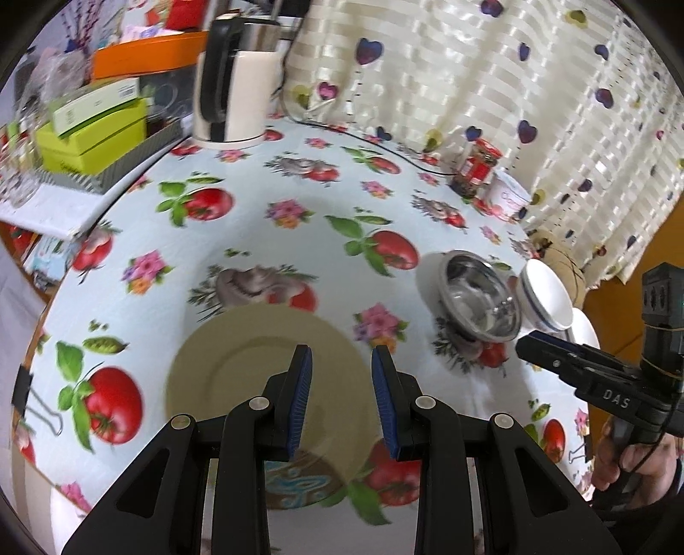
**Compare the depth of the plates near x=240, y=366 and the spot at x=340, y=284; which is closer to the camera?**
The plates near x=240, y=366 is the nearer one.

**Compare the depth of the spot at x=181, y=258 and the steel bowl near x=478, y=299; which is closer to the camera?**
The spot at x=181, y=258 is the nearer one.

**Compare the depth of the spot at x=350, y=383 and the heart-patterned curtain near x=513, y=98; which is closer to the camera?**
The spot at x=350, y=383 is the nearer one.

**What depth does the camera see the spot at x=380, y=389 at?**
9.9 cm from the camera.

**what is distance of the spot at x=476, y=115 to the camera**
45.4 cm or so.

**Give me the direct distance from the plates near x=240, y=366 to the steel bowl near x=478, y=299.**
roughly 29.6 cm

